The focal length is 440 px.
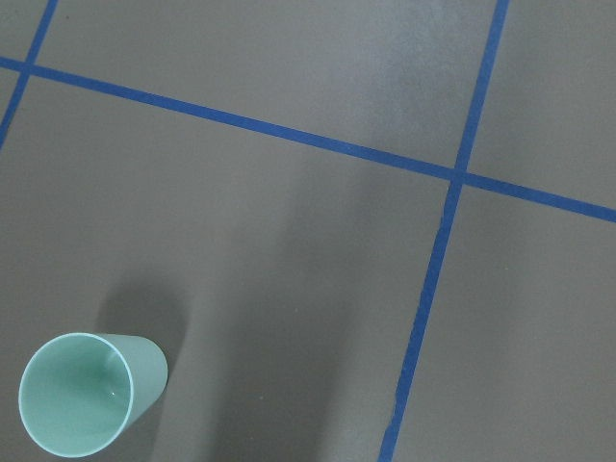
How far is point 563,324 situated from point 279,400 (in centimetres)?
22.9

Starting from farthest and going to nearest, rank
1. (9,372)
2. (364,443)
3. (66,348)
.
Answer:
1. (9,372)
2. (364,443)
3. (66,348)

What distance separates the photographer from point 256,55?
1.300 feet

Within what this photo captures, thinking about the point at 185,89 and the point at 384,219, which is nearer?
the point at 384,219

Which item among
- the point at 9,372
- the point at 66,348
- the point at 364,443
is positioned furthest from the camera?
the point at 9,372

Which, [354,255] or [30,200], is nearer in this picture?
[354,255]

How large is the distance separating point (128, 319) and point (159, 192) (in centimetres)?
11.0

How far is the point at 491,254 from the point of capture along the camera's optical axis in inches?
13.97

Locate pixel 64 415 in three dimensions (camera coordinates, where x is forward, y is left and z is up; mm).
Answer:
(311, 172, -131)

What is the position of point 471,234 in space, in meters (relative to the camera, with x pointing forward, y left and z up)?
(0.358, -0.131, -0.004)

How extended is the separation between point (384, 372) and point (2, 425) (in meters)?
0.322

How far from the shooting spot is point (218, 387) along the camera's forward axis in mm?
358

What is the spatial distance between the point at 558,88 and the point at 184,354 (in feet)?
1.249

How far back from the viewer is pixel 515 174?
1.188 feet

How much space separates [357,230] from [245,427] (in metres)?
0.181

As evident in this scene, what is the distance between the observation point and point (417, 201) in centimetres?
36.6

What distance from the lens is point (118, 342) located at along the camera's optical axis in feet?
0.988

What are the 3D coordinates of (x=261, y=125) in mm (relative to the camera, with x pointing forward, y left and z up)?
(387, 41, 91)

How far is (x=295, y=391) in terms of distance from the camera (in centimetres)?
35.3

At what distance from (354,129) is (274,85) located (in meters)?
0.081

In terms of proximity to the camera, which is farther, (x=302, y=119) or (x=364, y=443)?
(x=302, y=119)

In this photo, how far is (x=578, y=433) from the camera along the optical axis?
331 mm

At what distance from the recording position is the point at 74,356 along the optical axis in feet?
1.081
